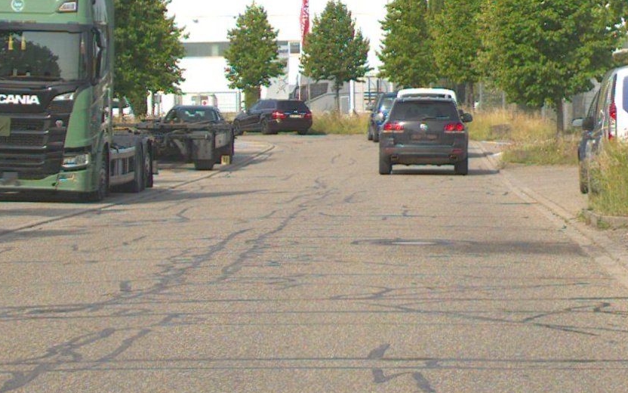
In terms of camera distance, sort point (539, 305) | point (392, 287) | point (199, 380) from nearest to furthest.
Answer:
point (199, 380), point (539, 305), point (392, 287)

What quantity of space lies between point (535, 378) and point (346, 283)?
639 centimetres

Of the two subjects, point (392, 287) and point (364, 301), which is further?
point (392, 287)

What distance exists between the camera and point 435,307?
17.2 meters

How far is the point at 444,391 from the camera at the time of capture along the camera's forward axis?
41.9 ft

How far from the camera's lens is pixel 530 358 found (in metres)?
14.0

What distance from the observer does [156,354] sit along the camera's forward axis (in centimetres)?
1424

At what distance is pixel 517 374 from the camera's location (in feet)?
43.4

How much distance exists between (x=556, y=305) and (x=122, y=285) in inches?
150

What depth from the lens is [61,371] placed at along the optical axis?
13.7 m

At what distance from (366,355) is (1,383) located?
2135 millimetres

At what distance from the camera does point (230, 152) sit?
6157 cm

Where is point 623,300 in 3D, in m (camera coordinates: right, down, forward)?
(2.13, 0.71, 17.81)

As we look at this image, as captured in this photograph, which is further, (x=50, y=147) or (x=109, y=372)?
(x=50, y=147)

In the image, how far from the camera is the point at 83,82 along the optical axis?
4026 cm

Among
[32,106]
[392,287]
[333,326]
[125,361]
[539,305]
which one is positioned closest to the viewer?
[125,361]

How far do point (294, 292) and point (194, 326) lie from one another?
9.12ft

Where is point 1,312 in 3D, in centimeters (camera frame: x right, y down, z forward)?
(-210, 77, 1755)

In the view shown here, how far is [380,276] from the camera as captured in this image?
20399 mm

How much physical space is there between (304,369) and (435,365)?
0.76 metres

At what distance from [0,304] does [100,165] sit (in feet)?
72.1

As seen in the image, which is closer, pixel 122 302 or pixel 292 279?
pixel 122 302

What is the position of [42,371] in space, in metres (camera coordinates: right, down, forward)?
(-1.42, 0.91, 13.63)
